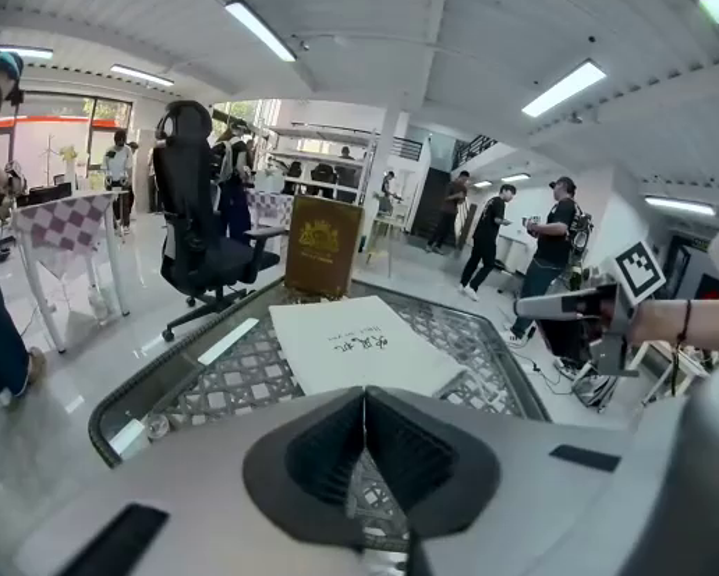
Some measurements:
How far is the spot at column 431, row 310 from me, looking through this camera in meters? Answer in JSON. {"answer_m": 0.588}
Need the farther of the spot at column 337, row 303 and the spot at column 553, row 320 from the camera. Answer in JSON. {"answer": "spot at column 337, row 303"}
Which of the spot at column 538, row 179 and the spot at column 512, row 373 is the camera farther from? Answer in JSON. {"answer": "spot at column 538, row 179"}
